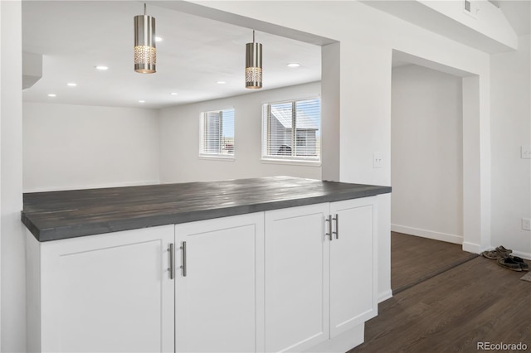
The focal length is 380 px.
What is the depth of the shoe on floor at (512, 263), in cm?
372.7
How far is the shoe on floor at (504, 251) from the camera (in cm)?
411.7
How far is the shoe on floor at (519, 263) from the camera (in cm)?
375.0
